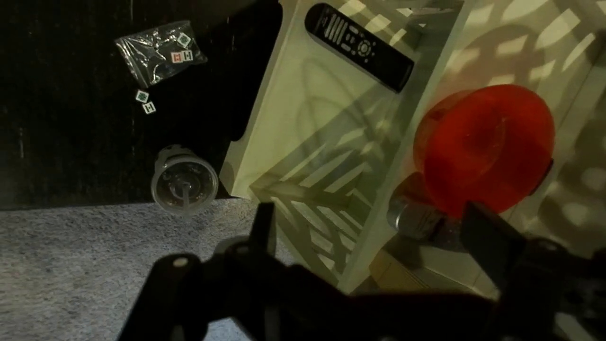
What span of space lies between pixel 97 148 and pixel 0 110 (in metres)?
0.130

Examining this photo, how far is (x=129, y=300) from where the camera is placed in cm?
118.4

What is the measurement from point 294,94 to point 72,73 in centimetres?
33.6

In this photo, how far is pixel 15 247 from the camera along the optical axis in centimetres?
96.8

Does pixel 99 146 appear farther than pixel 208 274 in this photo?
Yes

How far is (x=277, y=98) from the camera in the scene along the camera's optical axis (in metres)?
0.581

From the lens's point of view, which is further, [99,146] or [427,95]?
[99,146]

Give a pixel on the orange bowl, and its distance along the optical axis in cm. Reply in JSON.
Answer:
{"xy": [488, 146], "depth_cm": 34.1}

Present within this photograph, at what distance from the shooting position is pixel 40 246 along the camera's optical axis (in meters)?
0.995

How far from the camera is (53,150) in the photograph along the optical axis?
544 millimetres

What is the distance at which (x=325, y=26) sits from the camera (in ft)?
1.764

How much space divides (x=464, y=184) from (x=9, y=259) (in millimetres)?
1192

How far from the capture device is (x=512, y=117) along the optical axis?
1.031 ft

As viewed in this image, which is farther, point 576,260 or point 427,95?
point 427,95

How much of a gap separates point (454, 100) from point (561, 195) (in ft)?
0.783

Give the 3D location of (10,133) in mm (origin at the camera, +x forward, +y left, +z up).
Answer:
(512, 434, 58)

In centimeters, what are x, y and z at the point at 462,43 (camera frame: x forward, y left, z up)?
(30.8, -14.0, 11.4)

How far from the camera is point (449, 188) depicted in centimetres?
32.1
